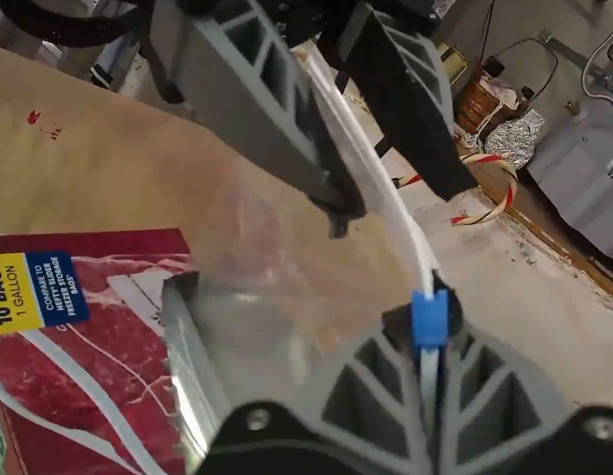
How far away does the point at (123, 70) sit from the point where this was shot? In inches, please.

approximately 48.3 in

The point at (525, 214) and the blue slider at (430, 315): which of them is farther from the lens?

the point at (525, 214)

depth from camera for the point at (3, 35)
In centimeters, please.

approximately 106.2 cm

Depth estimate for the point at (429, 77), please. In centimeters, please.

approximately 16.6 cm

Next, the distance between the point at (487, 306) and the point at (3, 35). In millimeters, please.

approximately 1370 mm

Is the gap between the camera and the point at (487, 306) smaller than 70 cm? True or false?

false

